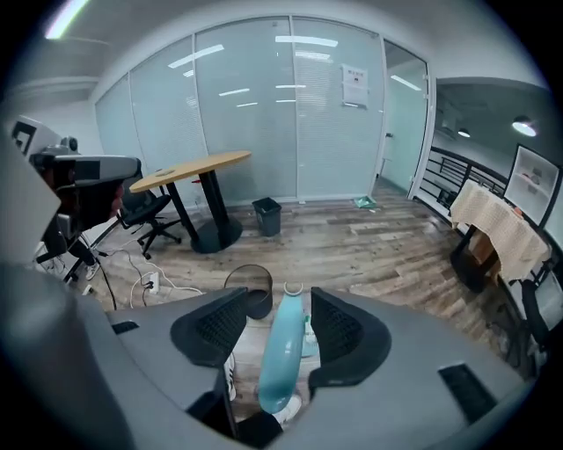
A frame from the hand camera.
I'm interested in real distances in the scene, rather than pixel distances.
What's the as-the-crow-flies distance from the point at (367, 215) to the point at (382, 206)? Reply in plain English.
Straight line: 0.42 m.
What's the as-the-crow-flies distance from the point at (348, 247) to the point at (334, 107)? Reply in plain English.
Straight line: 1.47 m.
What's the as-the-crow-flies distance from the point at (314, 201) to the point at (290, 206)? Reply in plain English.
Straight line: 0.34 m.
Would the point at (334, 107) be more than 2 m from the camera in this shot?
No
distance camera the point at (348, 247)
Reply in plain English.
Maybe 1.05 m.
